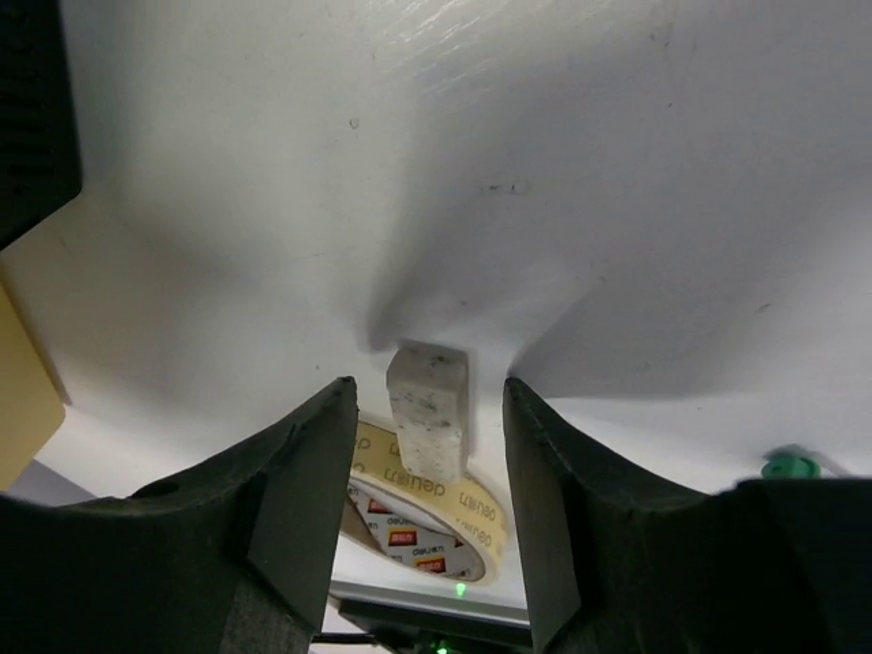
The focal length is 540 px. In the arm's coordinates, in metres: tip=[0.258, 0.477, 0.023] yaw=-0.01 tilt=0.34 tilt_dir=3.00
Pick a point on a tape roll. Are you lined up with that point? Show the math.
Tape roll: pixel (413, 525)
Where the gripper would land: (428, 390)
Gap right in the picture ≈ -0.015 m
Gap up in the picture ≈ -0.124 m
Picture right, in the arm's axes = (cos(yaw), sin(yaw)) = (cos(-0.01), sin(-0.01)) = (1.000, -0.010)
Picture up, in the arm's axes = (-sin(yaw), cos(yaw)) = (0.010, 1.000)
Move = gap right · picture right + gap up · picture up = -0.015 · (1.000, -0.010) + (-0.124) · (0.010, 1.000) = (-0.016, -0.124) m
New position = tip + move = (0.258, 0.477) + (-0.016, -0.124) = (0.242, 0.353) m
Length of the move = √((-0.016)² + (-0.124)²) = 0.125 m
Lined up (within 0.02 m)? 0.125 ≥ 0.02, so no
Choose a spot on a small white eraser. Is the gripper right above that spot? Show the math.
Small white eraser: pixel (428, 375)
Where the gripper would land: (428, 390)
Gap right in the picture ≈ 0.000 m
Gap up in the picture ≈ 0.007 m
Picture right, in the arm's axes = (cos(yaw), sin(yaw)) = (cos(-0.01), sin(-0.01)) = (1.000, -0.010)
Picture up, in the arm's axes = (-sin(yaw), cos(yaw)) = (0.010, 1.000)
Move = gap right · picture right + gap up · picture up = 0.000 · (1.000, -0.010) + 0.007 · (0.010, 1.000) = (0.000, 0.007) m
New position = tip + move = (0.258, 0.477) + (0.000, 0.007) = (0.258, 0.484) m
Length of the move = √(0.000² + 0.007²) = 0.007 m
Lined up (within 0.02 m)? 0.007 < 0.02, so yes
